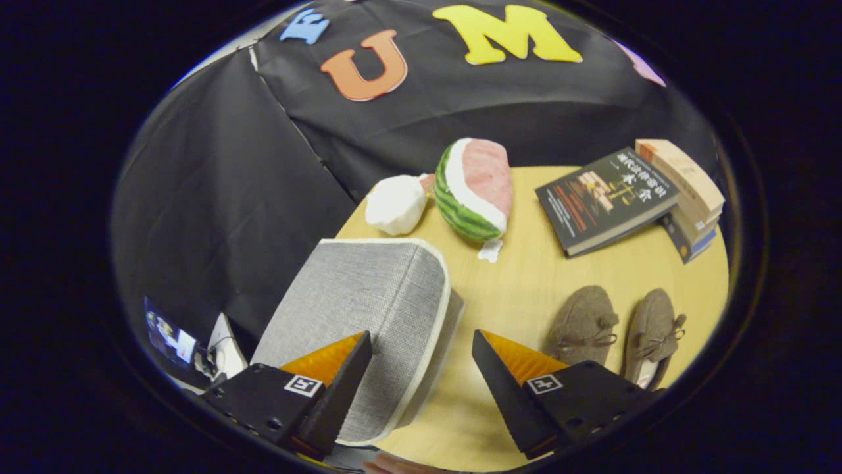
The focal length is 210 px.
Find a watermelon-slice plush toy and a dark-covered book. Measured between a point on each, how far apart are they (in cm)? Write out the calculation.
Watermelon-slice plush toy: at (471, 189), depth: about 33.7 cm
Dark-covered book: at (589, 211), depth: about 27.1 cm
Offset in the image plane: about 19.7 cm
Depth offset = 33.7 - 27.1 = 6.6 cm
Straight-line distance = sqrt(offset in the image plane^2 + depth offset^2) = sqrt(19.7^2 + 6.6^2) = 20.8 cm
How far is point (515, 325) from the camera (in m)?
0.261
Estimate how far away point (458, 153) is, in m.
0.392
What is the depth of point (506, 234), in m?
0.389
